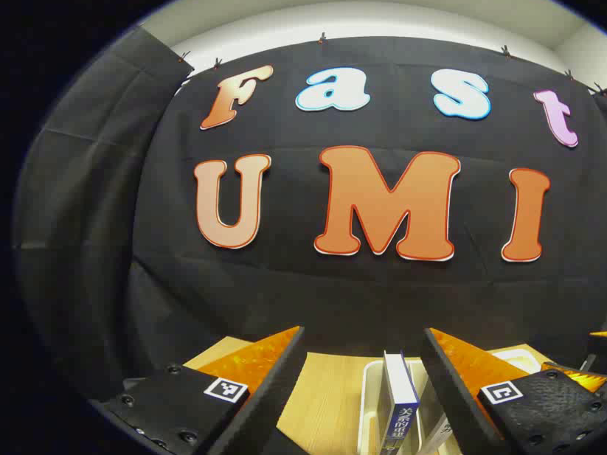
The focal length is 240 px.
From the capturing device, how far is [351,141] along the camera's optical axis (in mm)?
612

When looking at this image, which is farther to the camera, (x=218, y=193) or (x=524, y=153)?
(x=218, y=193)

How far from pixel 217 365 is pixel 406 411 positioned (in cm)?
24.0

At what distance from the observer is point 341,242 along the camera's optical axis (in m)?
0.60

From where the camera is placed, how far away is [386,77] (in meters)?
0.59

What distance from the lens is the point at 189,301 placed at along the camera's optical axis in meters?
0.80

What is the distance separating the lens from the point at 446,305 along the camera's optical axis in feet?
1.76

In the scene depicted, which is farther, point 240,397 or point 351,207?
point 351,207

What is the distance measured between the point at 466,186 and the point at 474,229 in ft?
0.45

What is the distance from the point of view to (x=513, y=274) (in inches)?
18.35

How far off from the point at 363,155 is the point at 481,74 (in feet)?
1.80

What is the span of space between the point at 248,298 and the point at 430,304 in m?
0.55

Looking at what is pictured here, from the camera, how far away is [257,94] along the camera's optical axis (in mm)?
719

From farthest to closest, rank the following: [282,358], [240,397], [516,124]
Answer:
[516,124] → [282,358] → [240,397]

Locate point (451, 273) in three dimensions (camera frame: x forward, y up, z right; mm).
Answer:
(526, -139, 387)

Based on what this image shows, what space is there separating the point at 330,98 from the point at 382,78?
0.632ft

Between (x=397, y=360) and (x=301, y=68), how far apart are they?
991 mm

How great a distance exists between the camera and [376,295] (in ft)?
1.93

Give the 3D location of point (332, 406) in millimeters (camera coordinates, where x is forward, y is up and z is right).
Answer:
(397, -468, 32)

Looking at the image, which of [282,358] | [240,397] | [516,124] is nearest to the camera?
[240,397]

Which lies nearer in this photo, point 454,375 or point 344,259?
point 454,375

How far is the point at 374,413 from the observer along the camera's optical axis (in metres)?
0.35

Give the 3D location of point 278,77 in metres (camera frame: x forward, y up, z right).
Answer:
(0.704, 0.620, -0.134)
